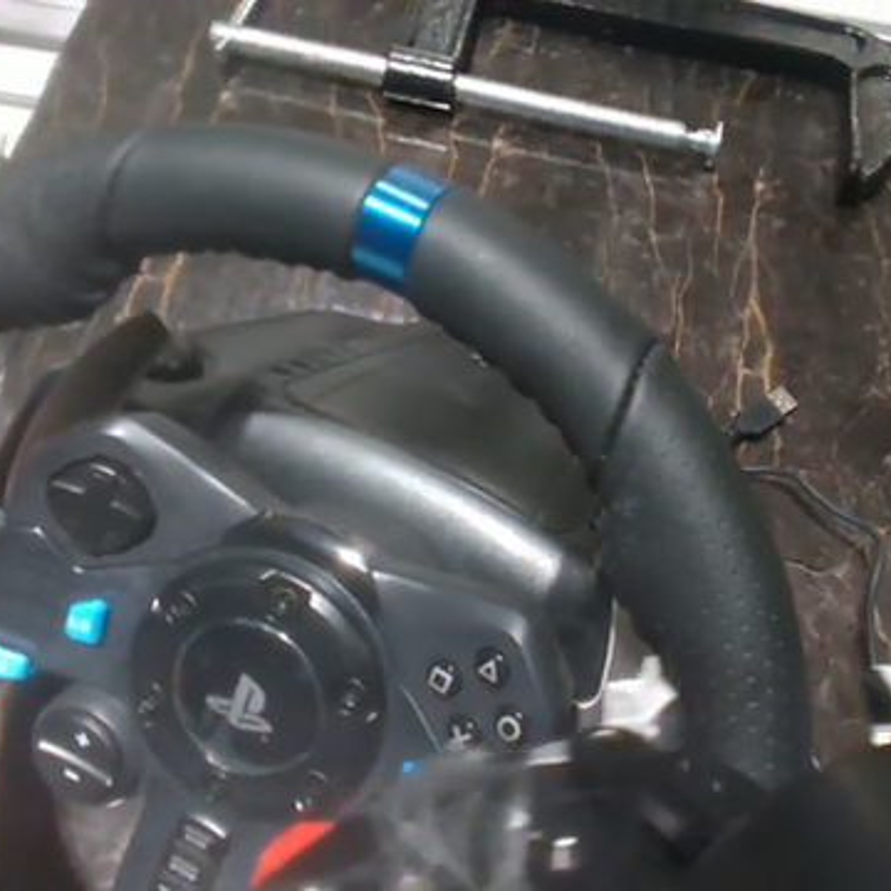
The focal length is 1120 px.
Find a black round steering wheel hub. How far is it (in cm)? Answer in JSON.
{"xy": [256, 654], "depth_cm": 27.7}
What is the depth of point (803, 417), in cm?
55.8
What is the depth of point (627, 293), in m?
0.584
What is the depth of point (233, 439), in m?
0.333
